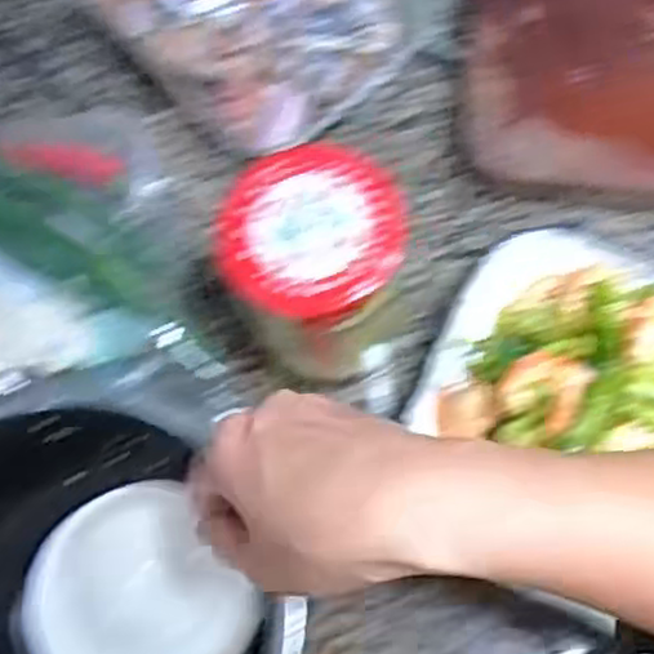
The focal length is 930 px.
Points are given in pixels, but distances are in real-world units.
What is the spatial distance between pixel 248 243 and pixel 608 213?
0.25 meters

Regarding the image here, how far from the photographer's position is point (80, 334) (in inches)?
21.71

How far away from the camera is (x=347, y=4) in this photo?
0.58 m

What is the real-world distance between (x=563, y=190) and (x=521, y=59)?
0.272 feet

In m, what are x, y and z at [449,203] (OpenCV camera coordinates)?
(0.077, -0.077, 0.577)

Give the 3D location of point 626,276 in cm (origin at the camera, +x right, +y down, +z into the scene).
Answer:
(17.1, -2.8, 51.8)

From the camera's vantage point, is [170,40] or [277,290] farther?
[170,40]

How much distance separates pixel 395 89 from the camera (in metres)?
0.59

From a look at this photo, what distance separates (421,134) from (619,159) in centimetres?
12.6

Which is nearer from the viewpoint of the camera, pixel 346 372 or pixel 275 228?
pixel 275 228

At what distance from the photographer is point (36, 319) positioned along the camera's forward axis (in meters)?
0.55

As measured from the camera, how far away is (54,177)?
57.4cm

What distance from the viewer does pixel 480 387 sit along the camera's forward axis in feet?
1.63

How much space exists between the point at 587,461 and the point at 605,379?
0.654ft

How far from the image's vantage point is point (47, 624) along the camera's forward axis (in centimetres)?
45.7

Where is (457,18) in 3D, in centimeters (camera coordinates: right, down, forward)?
(8.6, -20.1, 61.1)

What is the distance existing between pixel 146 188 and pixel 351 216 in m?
0.19

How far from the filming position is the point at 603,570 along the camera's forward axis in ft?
0.91

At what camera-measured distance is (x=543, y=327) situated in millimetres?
501

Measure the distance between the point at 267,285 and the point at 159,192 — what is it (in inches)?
7.29
